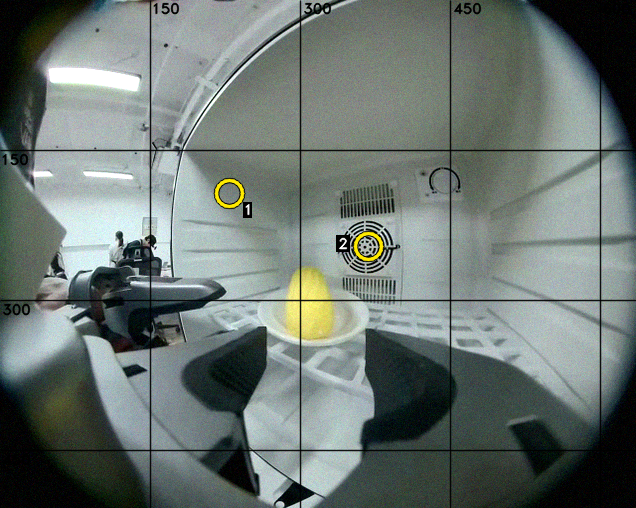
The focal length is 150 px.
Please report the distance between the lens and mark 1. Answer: around 0.204 m
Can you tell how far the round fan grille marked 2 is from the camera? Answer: around 0.217 m
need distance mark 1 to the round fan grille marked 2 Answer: around 0.227 m
